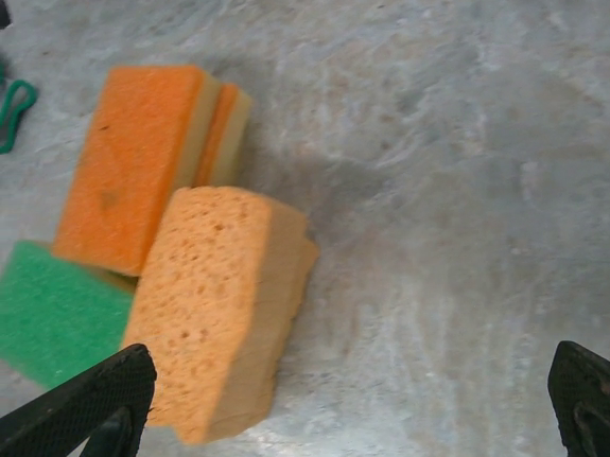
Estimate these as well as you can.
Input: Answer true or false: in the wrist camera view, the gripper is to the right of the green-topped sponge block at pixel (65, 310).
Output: True.
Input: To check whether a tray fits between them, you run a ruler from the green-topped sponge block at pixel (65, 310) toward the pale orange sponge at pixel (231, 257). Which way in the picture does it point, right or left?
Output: Right.
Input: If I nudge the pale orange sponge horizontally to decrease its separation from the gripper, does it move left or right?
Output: Right.
